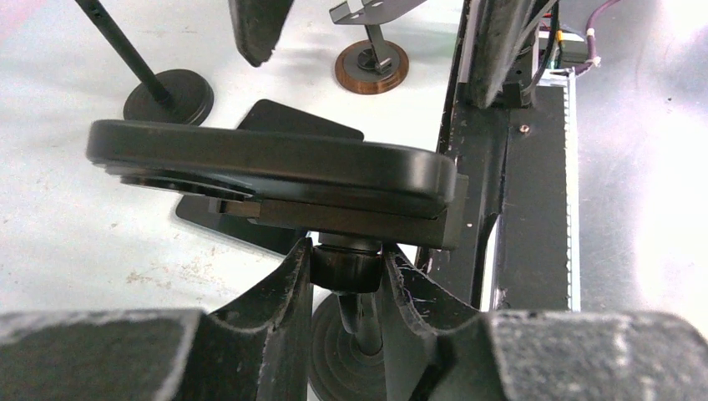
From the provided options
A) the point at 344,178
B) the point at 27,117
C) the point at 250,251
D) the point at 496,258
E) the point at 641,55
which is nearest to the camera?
the point at 344,178

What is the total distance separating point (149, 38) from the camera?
21.07 inches

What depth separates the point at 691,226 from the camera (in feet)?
1.047

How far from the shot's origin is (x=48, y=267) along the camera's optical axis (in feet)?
1.213

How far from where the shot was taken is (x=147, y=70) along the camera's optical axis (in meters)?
0.409

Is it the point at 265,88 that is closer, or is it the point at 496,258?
the point at 496,258

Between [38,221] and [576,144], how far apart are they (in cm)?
59.2

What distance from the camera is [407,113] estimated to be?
41.8 cm

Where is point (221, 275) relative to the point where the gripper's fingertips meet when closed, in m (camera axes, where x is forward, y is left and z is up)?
(0.197, 0.128, -0.054)

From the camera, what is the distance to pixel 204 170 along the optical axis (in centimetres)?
9.1

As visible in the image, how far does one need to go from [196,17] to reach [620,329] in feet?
2.143

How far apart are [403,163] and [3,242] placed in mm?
506

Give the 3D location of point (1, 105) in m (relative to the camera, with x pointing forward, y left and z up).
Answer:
(0.499, 0.497, 0.134)

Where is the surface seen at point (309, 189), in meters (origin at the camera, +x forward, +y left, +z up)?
(0.092, 0.012, 0.003)

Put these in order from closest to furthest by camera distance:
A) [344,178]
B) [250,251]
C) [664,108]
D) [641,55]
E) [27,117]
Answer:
[344,178]
[250,251]
[664,108]
[641,55]
[27,117]

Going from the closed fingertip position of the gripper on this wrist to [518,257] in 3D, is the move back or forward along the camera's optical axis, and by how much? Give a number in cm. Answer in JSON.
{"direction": "forward", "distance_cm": 17.1}

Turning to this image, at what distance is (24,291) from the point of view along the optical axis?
360 mm

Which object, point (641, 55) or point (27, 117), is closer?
point (641, 55)

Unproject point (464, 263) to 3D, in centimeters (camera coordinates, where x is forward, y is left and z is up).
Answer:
(32.6, -9.8, -5.7)

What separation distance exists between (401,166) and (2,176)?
0.569 metres

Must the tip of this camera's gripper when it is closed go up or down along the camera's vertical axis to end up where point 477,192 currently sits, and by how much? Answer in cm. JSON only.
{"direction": "up", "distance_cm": 2.6}

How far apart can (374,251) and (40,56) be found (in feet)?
2.250

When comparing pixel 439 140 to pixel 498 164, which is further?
pixel 439 140

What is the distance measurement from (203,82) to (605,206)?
477 millimetres

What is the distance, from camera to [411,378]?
64mm

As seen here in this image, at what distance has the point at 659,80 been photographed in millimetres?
400

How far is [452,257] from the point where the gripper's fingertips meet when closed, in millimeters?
204
